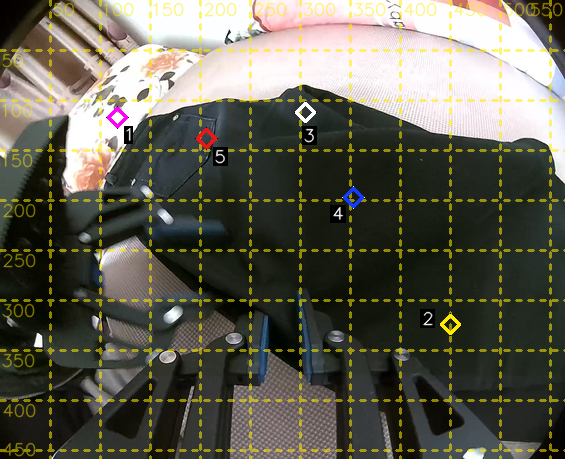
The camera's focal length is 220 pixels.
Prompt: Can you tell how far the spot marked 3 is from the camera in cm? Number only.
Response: 18.5

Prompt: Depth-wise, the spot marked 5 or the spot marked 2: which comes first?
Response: spot marked 2

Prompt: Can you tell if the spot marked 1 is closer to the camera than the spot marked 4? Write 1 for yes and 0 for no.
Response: 0

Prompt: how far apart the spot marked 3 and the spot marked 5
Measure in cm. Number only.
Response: 11.0

